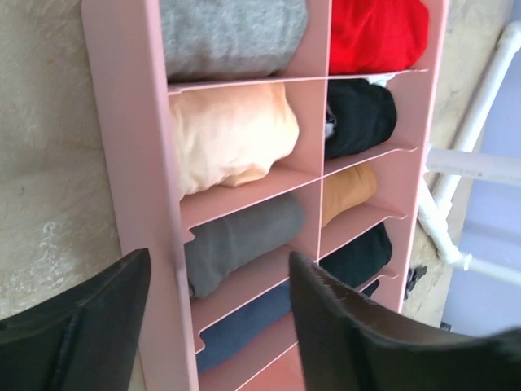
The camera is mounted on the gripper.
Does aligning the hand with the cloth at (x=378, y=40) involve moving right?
Yep.

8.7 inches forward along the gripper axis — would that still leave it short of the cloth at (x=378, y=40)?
Nope.

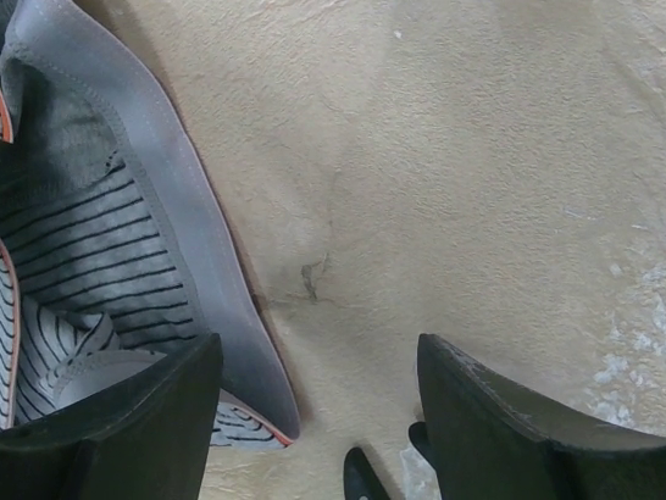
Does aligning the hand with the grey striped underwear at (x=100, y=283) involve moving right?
Nope.

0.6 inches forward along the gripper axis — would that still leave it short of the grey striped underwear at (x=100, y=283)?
Yep.

